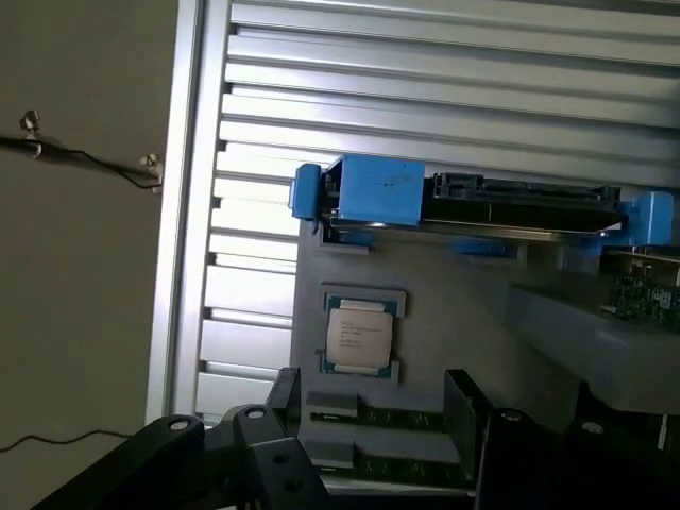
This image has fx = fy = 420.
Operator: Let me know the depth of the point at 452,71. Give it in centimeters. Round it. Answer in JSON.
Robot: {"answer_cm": 28}
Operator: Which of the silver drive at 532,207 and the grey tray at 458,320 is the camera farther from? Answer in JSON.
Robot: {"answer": "grey tray"}
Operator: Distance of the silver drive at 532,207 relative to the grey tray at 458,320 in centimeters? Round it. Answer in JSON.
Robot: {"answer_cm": 16}
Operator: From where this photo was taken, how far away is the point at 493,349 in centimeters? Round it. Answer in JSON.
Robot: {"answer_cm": 28}
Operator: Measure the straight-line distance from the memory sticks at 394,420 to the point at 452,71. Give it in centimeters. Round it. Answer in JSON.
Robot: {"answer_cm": 24}
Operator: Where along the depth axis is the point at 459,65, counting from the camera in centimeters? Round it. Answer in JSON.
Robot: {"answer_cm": 28}
